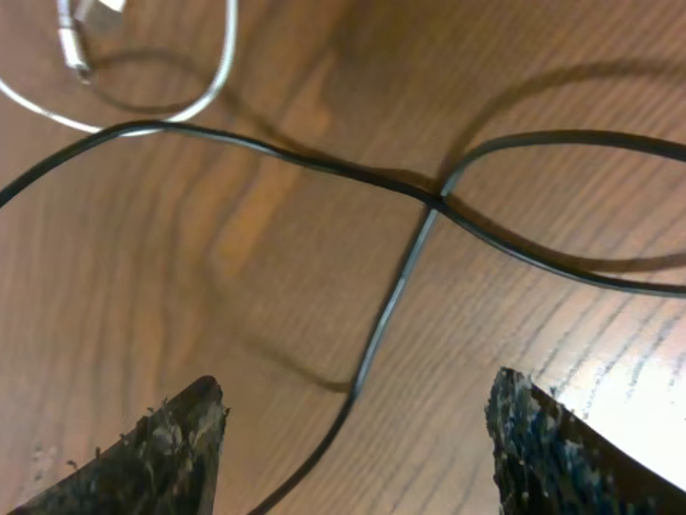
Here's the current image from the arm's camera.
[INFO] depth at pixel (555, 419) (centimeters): 7.0
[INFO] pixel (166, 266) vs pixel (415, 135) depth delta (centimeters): 5.8
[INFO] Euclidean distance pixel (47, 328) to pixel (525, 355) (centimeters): 27.0
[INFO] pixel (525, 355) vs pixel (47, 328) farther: pixel (47, 328)
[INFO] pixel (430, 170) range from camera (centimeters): 18.2
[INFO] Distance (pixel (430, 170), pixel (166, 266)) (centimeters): 14.3
